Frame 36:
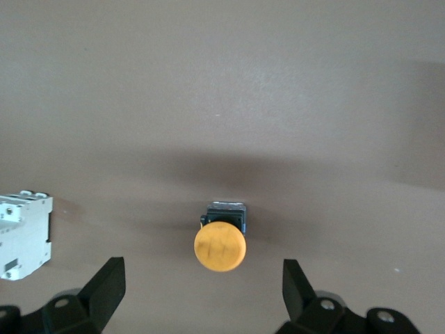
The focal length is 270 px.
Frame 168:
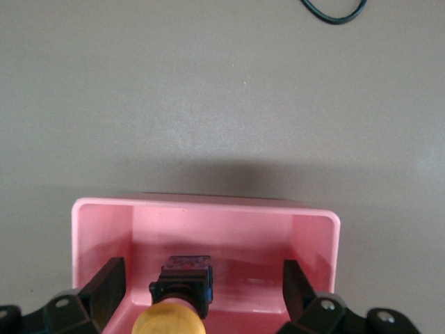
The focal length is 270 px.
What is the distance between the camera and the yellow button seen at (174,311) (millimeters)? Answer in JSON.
{"result_mm": 137}
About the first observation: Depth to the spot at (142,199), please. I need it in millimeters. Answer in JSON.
{"result_mm": 281}
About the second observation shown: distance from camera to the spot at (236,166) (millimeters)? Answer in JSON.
{"result_mm": 213}
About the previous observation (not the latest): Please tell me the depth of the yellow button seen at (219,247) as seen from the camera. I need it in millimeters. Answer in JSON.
{"result_mm": 199}
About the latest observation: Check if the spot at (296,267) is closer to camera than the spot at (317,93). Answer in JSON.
{"result": true}
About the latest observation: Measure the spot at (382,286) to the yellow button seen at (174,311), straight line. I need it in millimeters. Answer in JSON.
{"result_mm": 176}
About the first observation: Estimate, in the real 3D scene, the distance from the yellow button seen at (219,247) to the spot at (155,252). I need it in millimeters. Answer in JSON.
{"result_mm": 119}
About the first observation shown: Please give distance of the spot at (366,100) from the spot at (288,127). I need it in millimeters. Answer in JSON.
{"result_mm": 76}
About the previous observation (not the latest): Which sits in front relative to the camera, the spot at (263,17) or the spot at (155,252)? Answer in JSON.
{"result": "spot at (263,17)"}
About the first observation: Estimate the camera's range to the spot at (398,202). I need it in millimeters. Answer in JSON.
{"result_mm": 261}
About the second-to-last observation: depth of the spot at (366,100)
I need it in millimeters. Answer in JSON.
{"result_mm": 250}
